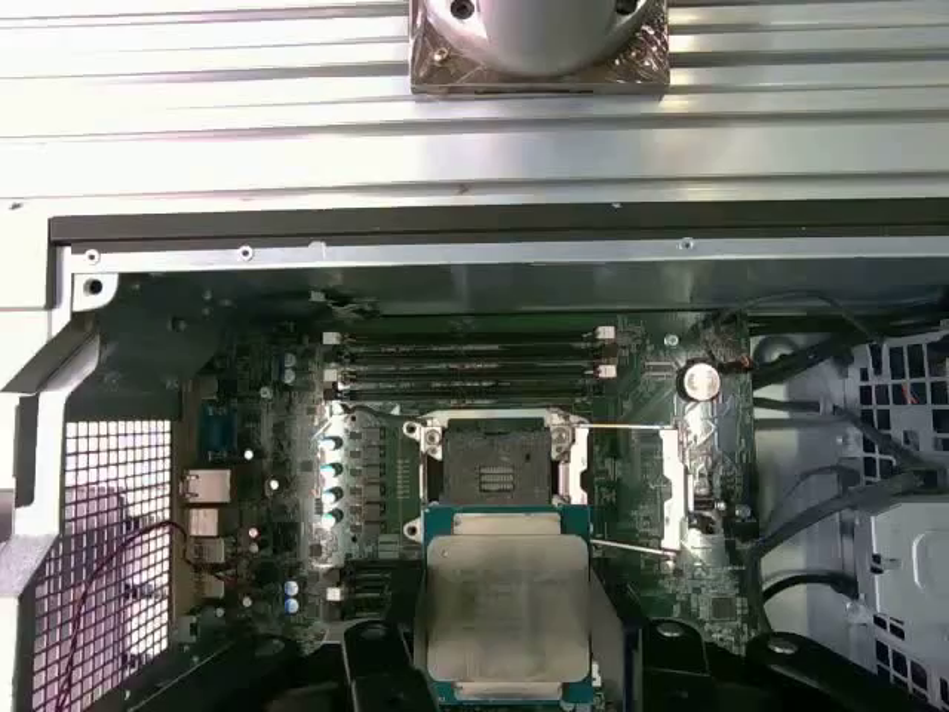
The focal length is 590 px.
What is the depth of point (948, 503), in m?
0.240
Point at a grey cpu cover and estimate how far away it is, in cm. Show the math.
Pixel: (472, 45)
Endpoints: (411, 46), (668, 46)
Apparent size = 668 - 411 = 257 px
Physical size ≈ 15.6 cm
Depth = focal length · physical size / apparent size = 590 · 15.6 / 257 = 35.8 cm
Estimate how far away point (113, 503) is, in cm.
24.6
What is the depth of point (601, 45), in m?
0.340
